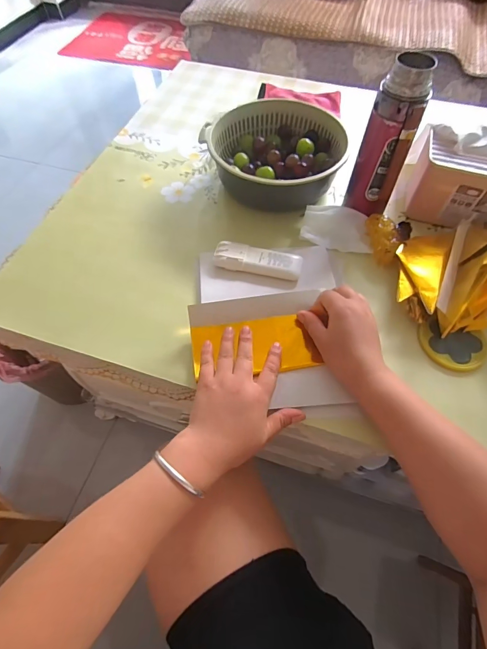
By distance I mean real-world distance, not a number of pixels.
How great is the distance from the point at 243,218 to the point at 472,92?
990 millimetres

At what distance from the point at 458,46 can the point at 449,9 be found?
0.751ft

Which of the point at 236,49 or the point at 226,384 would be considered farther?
the point at 236,49

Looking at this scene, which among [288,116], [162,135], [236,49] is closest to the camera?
[288,116]

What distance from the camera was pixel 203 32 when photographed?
119.2 cm

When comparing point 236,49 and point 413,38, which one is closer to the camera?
point 413,38

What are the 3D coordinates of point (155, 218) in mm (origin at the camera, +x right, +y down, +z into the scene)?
(-142, -170, 572)

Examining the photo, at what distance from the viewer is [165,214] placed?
578 mm

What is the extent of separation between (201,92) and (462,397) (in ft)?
2.671

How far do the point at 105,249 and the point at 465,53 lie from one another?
1.221m

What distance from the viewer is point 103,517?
0.293 m

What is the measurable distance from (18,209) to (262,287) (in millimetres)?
1404

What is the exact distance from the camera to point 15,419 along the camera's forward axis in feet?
3.096

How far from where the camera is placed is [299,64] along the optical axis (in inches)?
45.29

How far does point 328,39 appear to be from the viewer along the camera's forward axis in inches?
43.05

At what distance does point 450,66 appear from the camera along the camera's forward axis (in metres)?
1.058

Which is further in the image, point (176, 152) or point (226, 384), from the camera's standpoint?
point (176, 152)

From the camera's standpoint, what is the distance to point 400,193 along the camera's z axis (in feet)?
2.023

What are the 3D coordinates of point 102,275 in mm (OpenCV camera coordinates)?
(-195, -68, 492)

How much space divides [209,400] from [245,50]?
1269 mm

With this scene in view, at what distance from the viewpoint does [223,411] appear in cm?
36.6

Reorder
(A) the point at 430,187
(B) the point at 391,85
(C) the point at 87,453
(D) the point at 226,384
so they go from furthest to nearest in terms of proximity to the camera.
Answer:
(C) the point at 87,453 > (A) the point at 430,187 > (B) the point at 391,85 > (D) the point at 226,384

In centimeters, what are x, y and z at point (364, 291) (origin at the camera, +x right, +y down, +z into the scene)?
(17.1, -4.6, 50.0)
